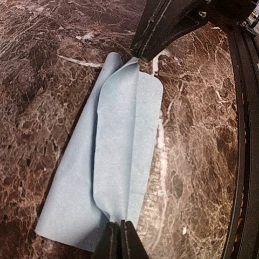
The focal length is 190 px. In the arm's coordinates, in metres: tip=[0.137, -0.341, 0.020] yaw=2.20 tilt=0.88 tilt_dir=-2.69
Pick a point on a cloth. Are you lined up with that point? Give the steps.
Cloth: pixel (114, 146)
Where the gripper would land if lowered straight down: (117, 227)
Offset right in the image ≈ -0.002 m
Offset up in the image ≈ 0.051 m
Image right, in the arm's axes = (cos(yaw), sin(yaw)) = (cos(2.20), sin(2.20)) = (-0.589, 0.808)
Image up, in the arm's axes = (-sin(yaw), cos(yaw)) = (-0.808, -0.589)
Move = offset right × image right + offset up × image up = -0.002 × (-0.589, 0.808) + 0.051 × (-0.808, -0.589) = (-0.040, -0.032) m
Target = tip + move = (0.137, -0.341) + (-0.040, -0.032) = (0.097, -0.373) m
Distance to move = √((-0.040)² + (-0.032)²) = 0.051 m
Lined up (within 0.02 m)? 0.051 ≥ 0.02, so no
